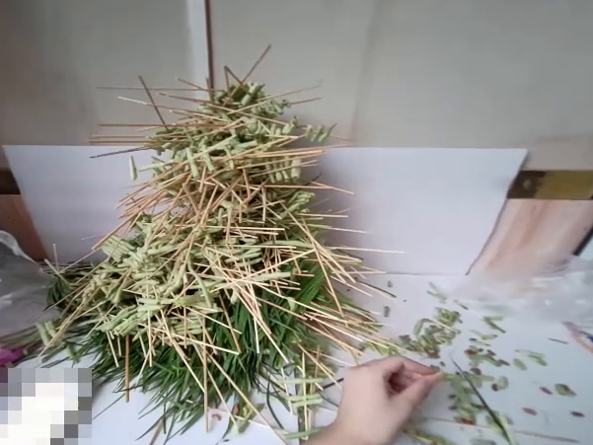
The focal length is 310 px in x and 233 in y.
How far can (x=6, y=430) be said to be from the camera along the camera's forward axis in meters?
0.265

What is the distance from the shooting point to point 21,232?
2.338 feet

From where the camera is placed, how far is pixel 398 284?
29.41 inches

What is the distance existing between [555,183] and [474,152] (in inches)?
14.54

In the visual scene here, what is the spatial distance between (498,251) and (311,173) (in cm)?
51.9

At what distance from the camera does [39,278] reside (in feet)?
1.473

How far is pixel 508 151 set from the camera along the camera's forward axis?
673mm

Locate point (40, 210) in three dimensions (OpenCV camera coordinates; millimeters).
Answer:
(-625, -42, 687)

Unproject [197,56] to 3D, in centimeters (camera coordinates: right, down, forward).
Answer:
(-18.0, -38.5, 59.2)

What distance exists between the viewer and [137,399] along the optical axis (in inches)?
13.16

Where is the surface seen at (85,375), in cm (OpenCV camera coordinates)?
(-28.1, 27.1, 34.8)

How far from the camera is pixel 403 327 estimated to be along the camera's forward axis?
1.839ft

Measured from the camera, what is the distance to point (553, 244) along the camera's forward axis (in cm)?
76.4

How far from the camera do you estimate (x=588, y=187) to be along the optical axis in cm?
82.8
